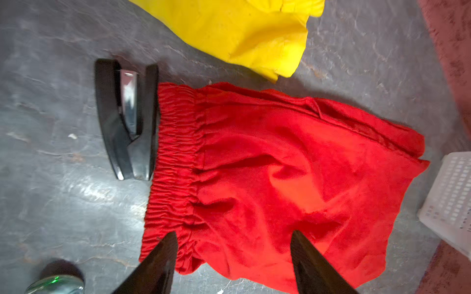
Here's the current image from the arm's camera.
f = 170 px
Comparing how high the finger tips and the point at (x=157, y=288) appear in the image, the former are higher.
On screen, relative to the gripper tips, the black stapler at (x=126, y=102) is higher.
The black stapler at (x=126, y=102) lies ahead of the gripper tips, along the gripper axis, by 3.5 inches.
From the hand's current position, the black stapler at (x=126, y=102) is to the left.
